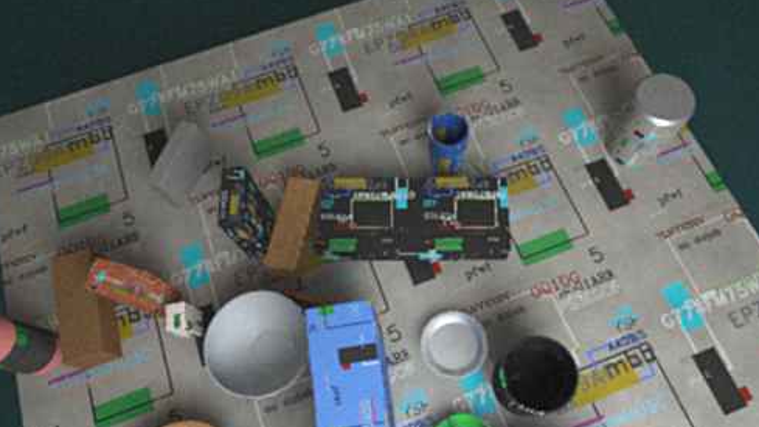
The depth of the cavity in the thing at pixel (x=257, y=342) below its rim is 2.4 inches.
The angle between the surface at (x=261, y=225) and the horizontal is 90 deg.
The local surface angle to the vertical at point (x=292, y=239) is 89 deg.
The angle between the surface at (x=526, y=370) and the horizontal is 0 deg.
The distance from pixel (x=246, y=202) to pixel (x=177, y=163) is 5.7 inches.
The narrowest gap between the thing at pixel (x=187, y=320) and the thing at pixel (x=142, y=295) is 0.5 inches.
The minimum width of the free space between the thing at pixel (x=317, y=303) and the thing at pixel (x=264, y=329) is 0.5 inches.
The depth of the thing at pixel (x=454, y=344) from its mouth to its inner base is 0.4 inches.
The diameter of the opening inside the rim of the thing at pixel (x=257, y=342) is 4.6 inches.
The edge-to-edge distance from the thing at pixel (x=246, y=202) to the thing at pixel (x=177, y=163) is 3.6 inches.
